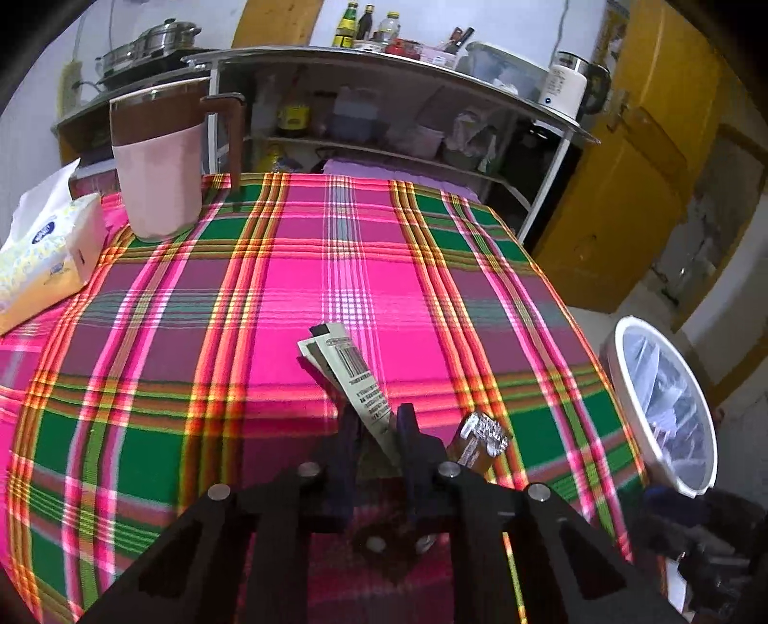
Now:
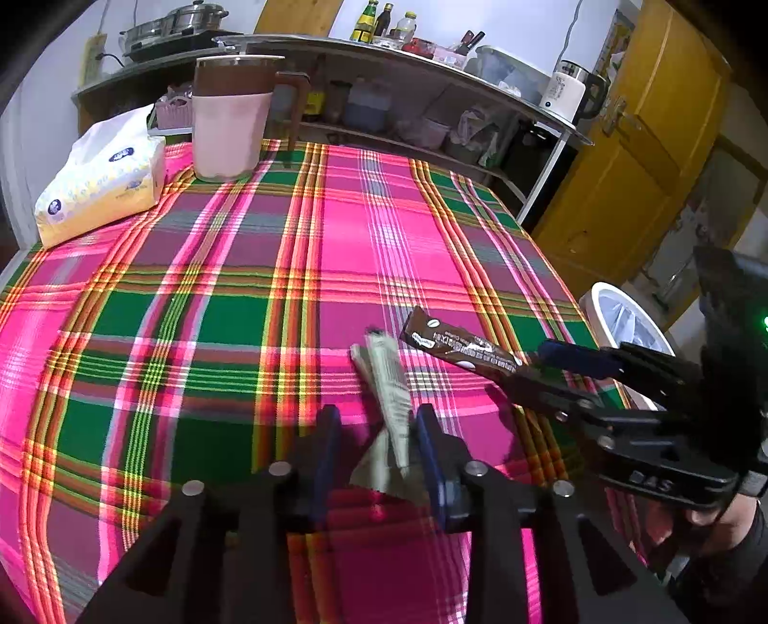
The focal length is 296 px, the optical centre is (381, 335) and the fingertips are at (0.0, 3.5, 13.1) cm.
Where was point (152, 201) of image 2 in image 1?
[80, 283]
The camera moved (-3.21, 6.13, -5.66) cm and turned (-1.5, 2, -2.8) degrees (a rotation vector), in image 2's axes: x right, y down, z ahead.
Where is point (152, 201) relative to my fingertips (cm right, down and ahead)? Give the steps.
Same point in image 1: (80, 283)
Lens distortion: too large to triangulate
Depth by eye: about 17.8 cm
Right of the camera: about -19.7 cm
Down from the camera: about -11.6 cm
Offset = (right, down, depth) - fingertips = (-19.7, -11.6, 17.8) - (0.0, 3.5, 13.1) = (-19.7, -15.1, 4.7) cm
Would the fingertips close on that exact spot? no
